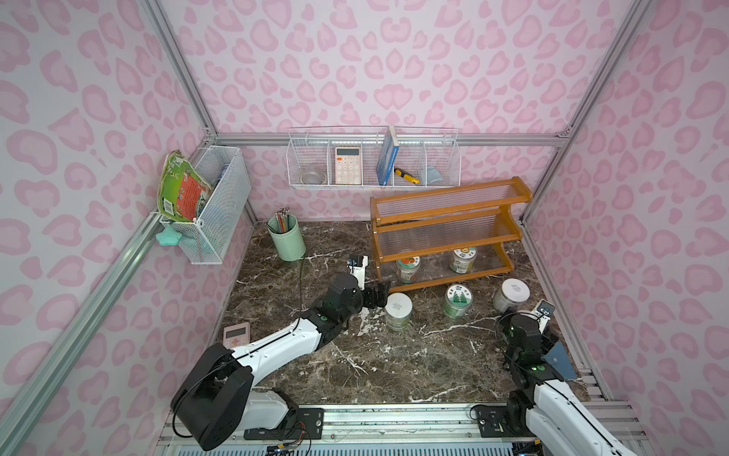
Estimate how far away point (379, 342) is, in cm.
89.1
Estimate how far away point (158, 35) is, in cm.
72.7
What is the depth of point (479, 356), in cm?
86.3
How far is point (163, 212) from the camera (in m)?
0.664
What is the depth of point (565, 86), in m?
0.865
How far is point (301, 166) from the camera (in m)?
1.024
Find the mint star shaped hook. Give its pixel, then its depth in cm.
(169, 237), 63.9 cm
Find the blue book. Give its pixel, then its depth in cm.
(388, 154), 89.4 cm
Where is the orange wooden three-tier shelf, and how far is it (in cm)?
(438, 236), 113.7 cm
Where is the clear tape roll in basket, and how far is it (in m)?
(309, 177), 0.983 m
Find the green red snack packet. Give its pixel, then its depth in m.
(182, 194), 0.747 m
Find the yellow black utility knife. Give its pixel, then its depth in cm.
(410, 178), 96.5 cm
